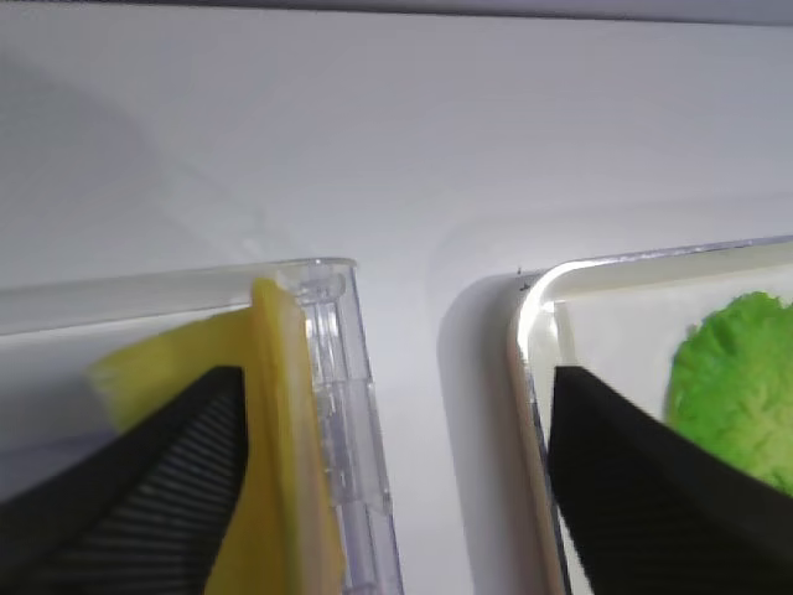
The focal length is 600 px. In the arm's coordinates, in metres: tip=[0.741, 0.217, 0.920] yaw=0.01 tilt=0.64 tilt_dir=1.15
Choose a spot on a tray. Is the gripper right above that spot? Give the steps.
Tray: pixel (527, 299)
Where the gripper would land: (321, 401)
Gap right in the picture: about 0.067 m
Gap up in the picture: about 0.034 m
Picture right, in the arm's axes = (cos(yaw), sin(yaw)) = (cos(0.01), sin(0.01)) = (1.000, 0.010)
Picture up, in the arm's axes = (-sin(yaw), cos(yaw)) = (-0.010, 1.000)
Move = gap right * picture right + gap up * picture up = 0.067 * (1.000, 0.010) + 0.034 * (-0.010, 1.000) = (0.067, 0.035) m
New position = tip + move = (0.741, 0.217) + (0.067, 0.035) = (0.808, 0.252) m
Length of the move = sqrt(0.067^2 + 0.035^2) = 0.076 m
Lined up (within 0.02 m)? 0.076 >= 0.02, so no
